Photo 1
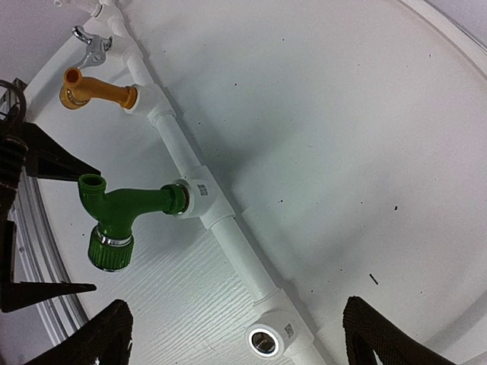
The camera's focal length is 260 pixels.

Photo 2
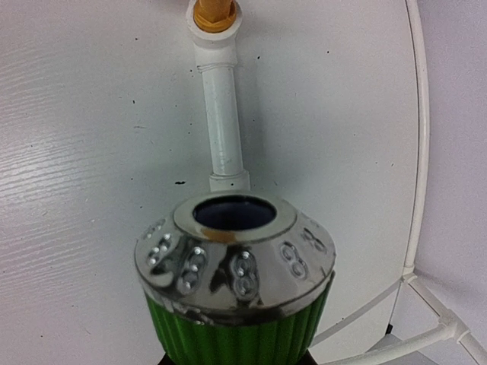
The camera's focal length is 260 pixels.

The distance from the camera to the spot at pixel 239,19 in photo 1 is 358 mm.
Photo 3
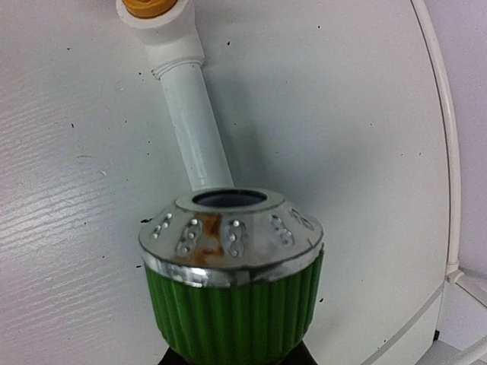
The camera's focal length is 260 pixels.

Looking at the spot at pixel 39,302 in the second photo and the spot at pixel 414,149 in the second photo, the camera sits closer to the spot at pixel 39,302 in the second photo.
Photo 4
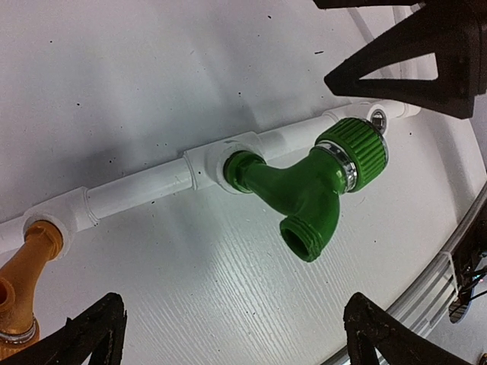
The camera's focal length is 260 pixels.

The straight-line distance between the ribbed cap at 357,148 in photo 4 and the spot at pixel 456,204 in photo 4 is 379 mm.
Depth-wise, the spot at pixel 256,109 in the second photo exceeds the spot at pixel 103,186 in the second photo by 49 mm.
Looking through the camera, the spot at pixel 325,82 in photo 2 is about 273 mm away.
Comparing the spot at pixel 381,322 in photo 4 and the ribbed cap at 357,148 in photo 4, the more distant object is the ribbed cap at 357,148 in photo 4.
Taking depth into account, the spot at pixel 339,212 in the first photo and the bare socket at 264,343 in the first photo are 147 mm apart.
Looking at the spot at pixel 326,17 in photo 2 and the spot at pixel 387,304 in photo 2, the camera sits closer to the spot at pixel 326,17 in photo 2.
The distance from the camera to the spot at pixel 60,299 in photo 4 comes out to 184 mm.
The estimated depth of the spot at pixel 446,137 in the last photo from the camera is 340 mm.
